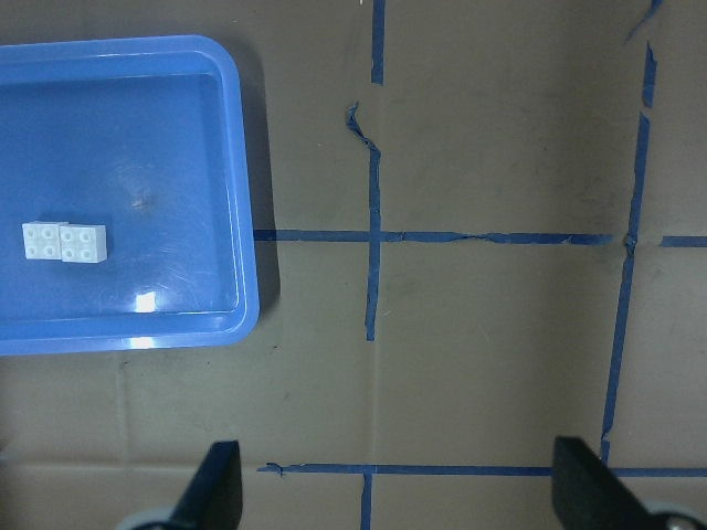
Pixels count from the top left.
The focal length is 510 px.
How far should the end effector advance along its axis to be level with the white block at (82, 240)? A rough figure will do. Around 12 inches to go.
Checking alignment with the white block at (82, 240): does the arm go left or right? Left, that's it.
